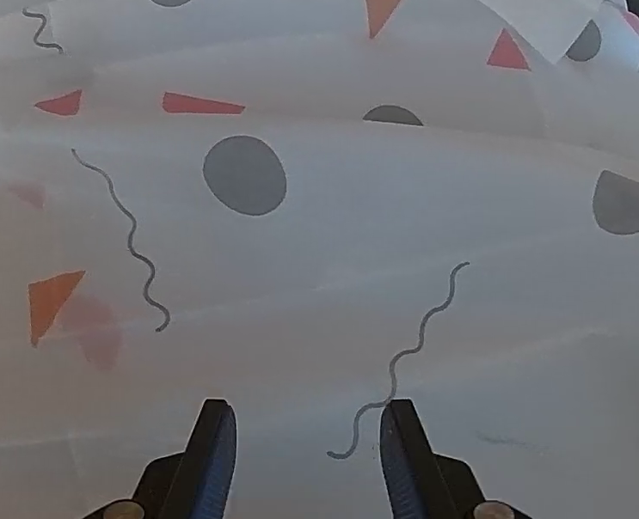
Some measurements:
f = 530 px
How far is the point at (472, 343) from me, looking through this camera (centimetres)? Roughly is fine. 18 cm
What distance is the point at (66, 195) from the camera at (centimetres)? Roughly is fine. 20 cm
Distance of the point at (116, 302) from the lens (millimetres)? 186 mm
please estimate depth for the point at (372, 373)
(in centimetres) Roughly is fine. 18 cm
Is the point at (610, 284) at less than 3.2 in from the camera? no
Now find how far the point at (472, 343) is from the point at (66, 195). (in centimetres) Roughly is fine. 17 cm
